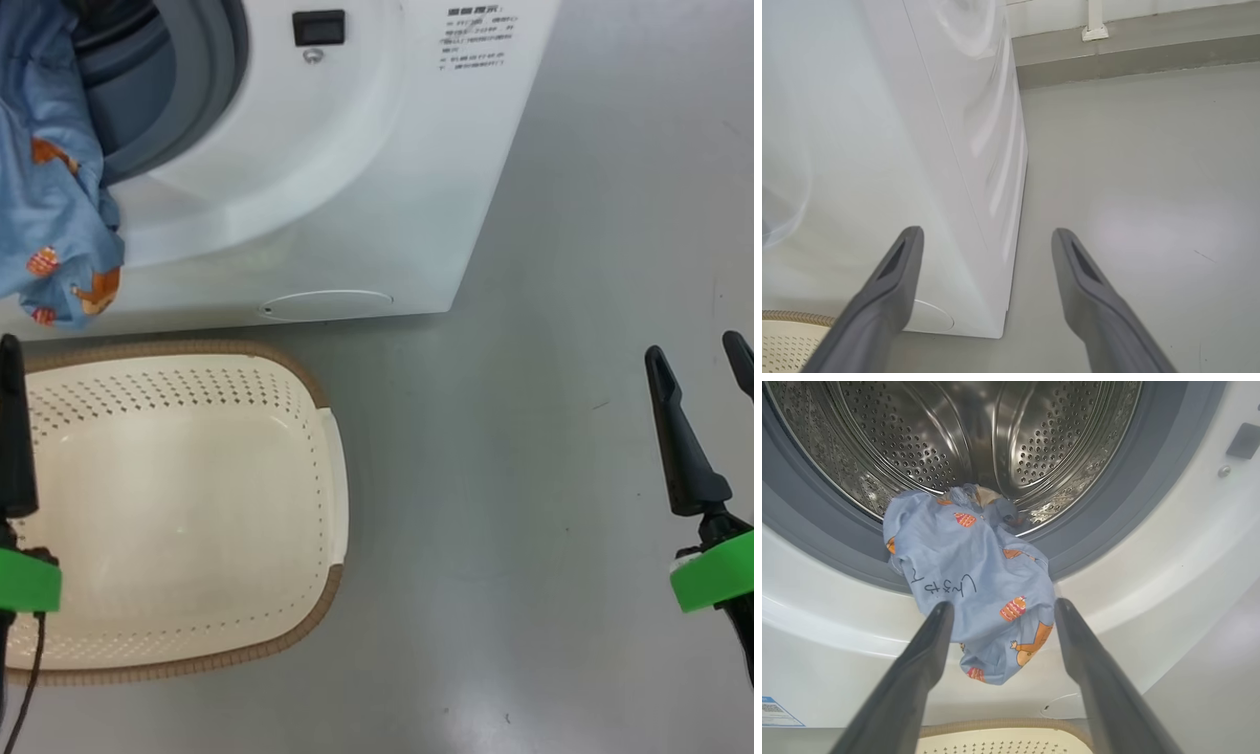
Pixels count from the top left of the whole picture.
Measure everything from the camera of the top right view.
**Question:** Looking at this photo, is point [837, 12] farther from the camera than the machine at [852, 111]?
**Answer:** No.

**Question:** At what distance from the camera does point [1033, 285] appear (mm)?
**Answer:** Around 491 mm.

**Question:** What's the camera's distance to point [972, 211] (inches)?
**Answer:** Around 12.7 in.

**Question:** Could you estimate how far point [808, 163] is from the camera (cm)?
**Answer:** Around 22.4 cm.

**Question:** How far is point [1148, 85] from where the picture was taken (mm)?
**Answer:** Around 827 mm.

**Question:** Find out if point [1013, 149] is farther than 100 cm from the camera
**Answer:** No.

